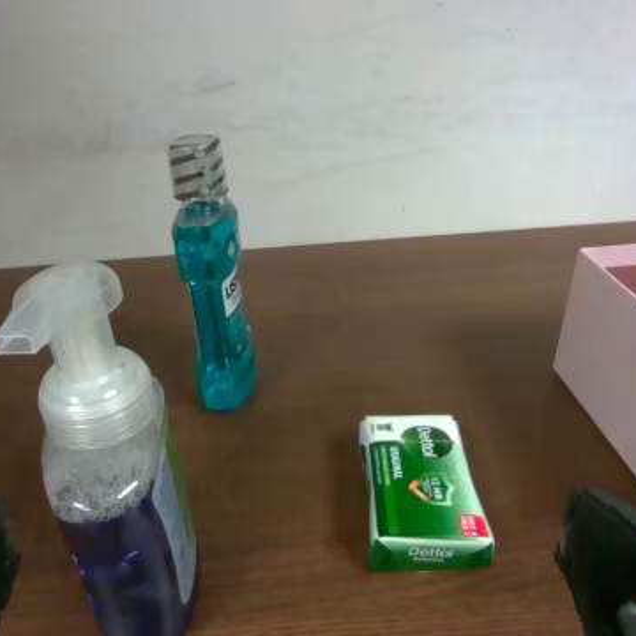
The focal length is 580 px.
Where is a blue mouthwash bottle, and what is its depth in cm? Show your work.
Location: (218, 283)
Endpoints: (193, 134), (227, 411)
Size in pixels = √((227 − 193)² + (411 − 134)²) = 279 px
Real size ≈ 17.7 cm
Depth = focal length × real size / size in pixels = 580 × 17.7 / 279 = 36.8 cm
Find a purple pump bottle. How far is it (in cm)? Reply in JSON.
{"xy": [106, 477], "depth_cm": 19.1}
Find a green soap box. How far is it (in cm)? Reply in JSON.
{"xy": [424, 492], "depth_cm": 27.9}
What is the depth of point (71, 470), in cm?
18.9
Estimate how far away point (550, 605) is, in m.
0.255
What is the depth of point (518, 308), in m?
0.480
